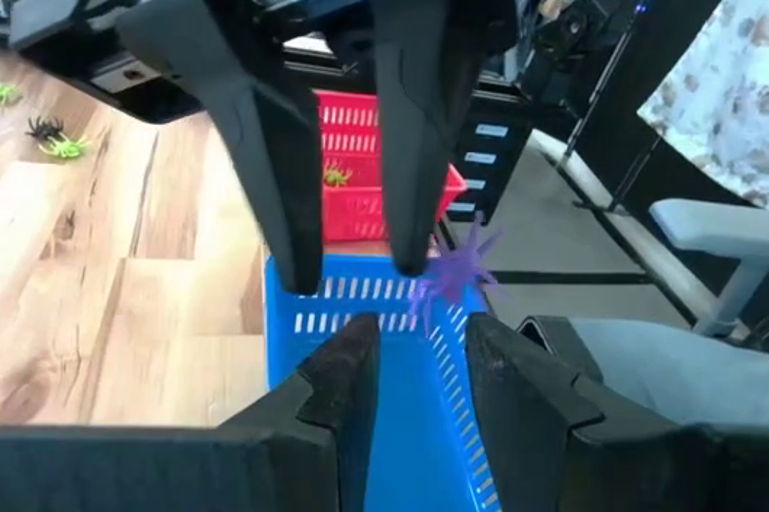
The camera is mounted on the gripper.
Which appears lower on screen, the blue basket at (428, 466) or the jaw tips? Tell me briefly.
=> In the image, the blue basket at (428, 466) appears lower than the jaw tips.
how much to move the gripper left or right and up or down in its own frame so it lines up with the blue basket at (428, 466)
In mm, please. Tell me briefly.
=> Shift 12 millimeters right and 127 millimeters down.
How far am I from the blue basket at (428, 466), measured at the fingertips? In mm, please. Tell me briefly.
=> 157 millimeters.
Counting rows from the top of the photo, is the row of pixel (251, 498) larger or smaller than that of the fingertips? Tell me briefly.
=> The row number is larger for pixel (251, 498).
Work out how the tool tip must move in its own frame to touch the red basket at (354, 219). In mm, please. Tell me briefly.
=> Move 33 millimeters left, 36 millimeters down and 232 millimeters forward.
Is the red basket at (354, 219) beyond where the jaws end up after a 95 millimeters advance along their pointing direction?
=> yes
